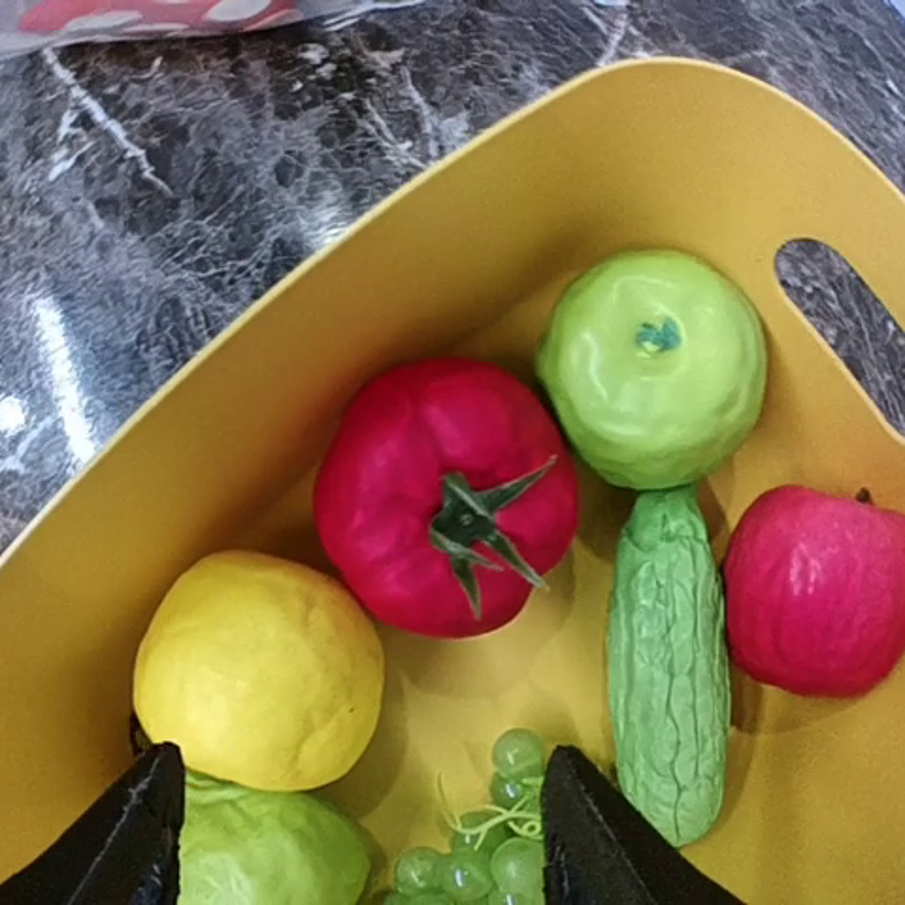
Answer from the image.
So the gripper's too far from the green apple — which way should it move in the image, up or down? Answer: up
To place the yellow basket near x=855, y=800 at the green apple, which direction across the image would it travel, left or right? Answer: left
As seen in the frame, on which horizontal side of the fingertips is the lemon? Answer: left
